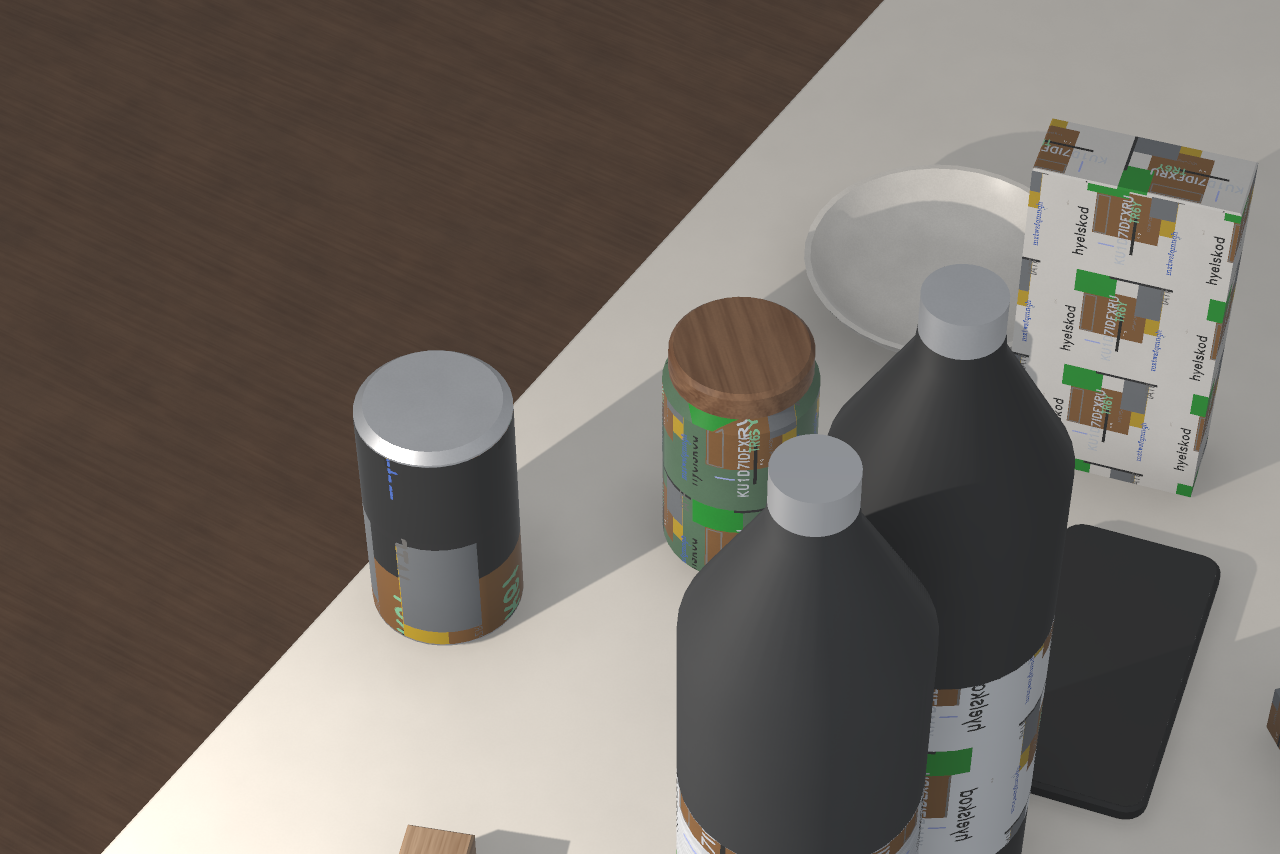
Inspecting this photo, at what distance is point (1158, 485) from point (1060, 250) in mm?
140

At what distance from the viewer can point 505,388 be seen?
1261 mm

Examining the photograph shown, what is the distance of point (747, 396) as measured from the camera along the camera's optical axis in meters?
1.260

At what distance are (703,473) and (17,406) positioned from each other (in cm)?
150.5

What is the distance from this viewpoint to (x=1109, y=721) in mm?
1280

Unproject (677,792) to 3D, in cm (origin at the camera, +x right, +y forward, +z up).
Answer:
(1.3, 108.5, -13.0)

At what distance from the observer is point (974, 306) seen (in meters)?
1.019

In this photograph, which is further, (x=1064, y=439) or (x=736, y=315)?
(x=736, y=315)

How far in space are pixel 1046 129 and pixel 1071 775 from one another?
415mm

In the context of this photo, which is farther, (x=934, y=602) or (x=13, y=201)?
(x=13, y=201)

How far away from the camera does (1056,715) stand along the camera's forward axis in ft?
4.207

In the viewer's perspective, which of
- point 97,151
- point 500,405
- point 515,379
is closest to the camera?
point 500,405

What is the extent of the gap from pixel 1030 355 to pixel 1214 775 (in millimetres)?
204

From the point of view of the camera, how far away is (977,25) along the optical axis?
1609 millimetres

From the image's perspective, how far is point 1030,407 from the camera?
104.9cm

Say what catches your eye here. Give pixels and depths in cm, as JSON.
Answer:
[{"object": "box", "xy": [1130, 296], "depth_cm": 130.3}, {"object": "bottle", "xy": [804, 676], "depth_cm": 99.0}]

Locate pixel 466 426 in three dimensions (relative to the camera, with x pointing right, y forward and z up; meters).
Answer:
(-0.071, 1.243, 0.000)

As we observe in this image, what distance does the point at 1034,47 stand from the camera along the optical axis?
1596 mm
